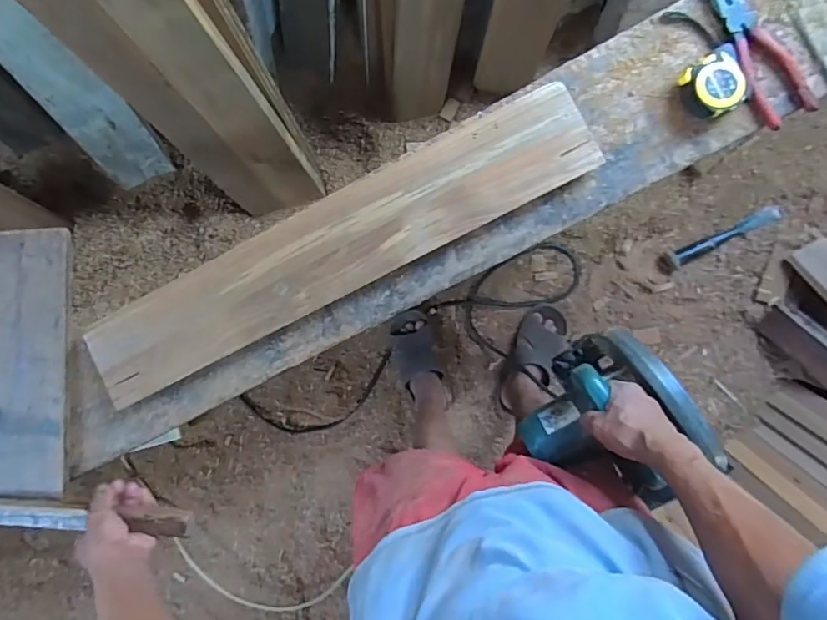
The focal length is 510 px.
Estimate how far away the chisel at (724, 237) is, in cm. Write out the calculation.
Opposite edges: (662, 265), (780, 209)
Real span ≈ 29.8 cm
Span in pixels = √((780 − 662)² + (265 − 209)²) = 131 px
Depth = focal length × real span / span in pixels = 510 × 29.8 / 131 = 116.0 cm
